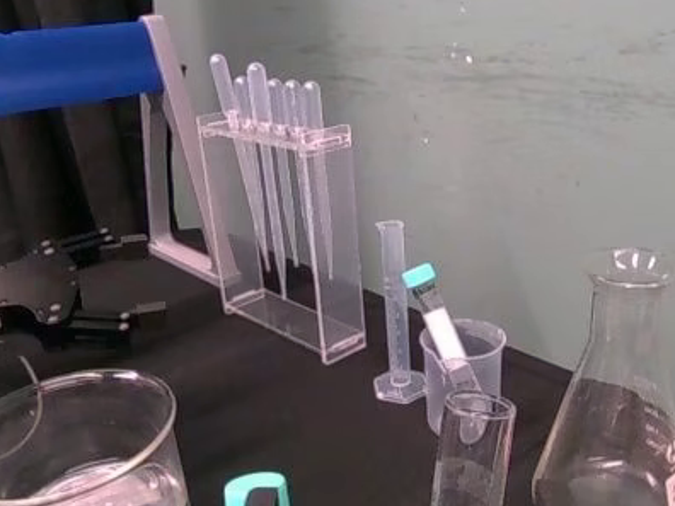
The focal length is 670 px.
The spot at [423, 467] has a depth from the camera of 42 centimetres.
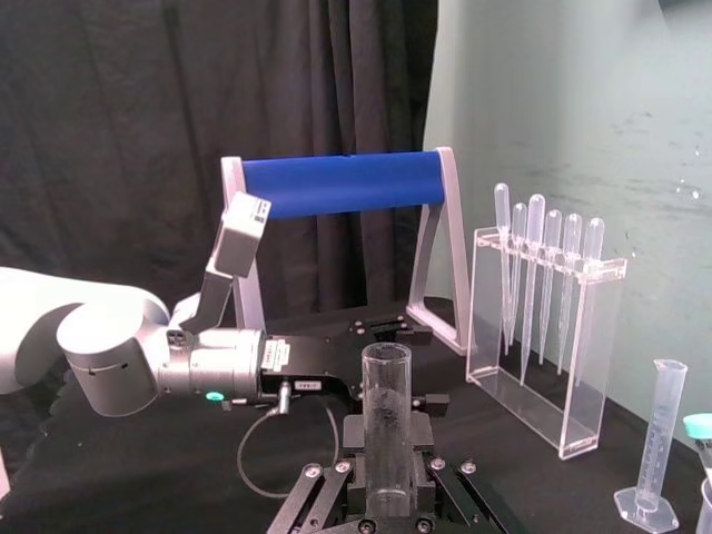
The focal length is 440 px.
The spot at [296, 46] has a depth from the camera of 96 centimetres.
